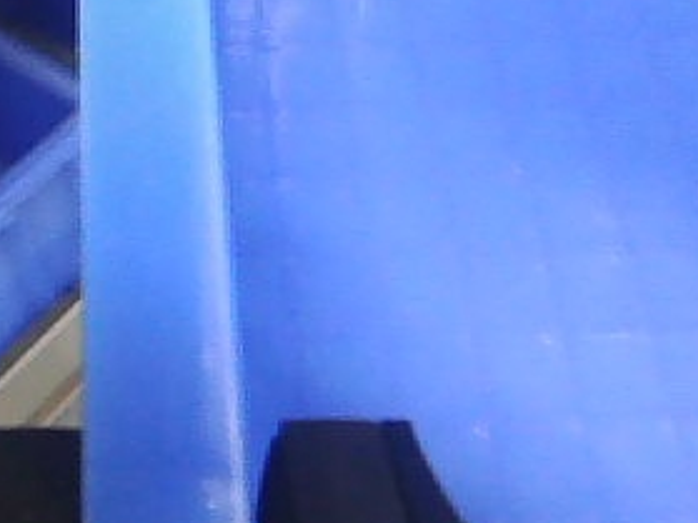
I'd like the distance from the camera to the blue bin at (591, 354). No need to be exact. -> about 298 mm
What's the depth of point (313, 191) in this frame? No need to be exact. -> about 321 mm
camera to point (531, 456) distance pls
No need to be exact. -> about 286 mm
